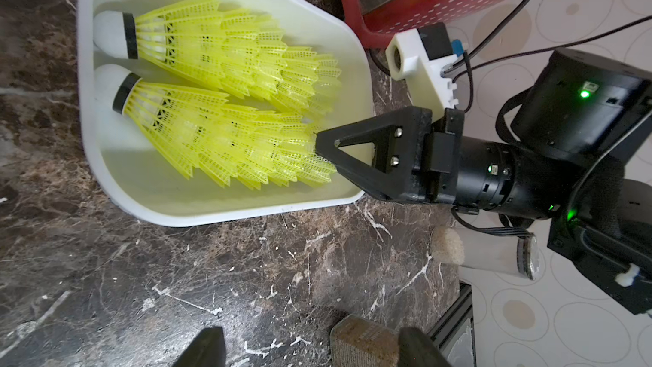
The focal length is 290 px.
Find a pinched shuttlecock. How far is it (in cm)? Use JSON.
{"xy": [252, 145], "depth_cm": 22.3}
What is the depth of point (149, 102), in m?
0.187
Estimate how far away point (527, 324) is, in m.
0.616
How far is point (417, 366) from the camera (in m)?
0.080
